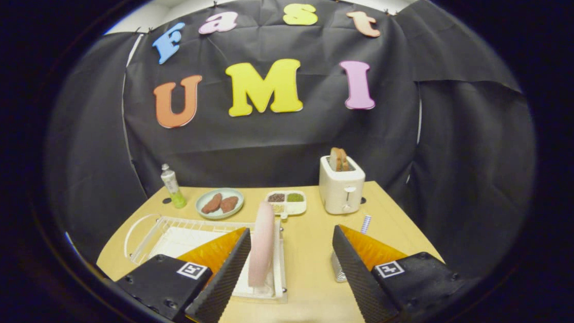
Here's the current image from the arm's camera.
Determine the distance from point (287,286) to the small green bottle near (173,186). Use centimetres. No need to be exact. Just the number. 57
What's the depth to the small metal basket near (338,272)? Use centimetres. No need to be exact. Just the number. 28
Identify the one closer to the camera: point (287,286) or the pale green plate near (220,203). point (287,286)
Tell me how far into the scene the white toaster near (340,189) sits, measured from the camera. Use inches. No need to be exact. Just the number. 20
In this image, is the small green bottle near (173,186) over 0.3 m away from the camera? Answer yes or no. yes
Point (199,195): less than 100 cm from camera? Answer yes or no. yes
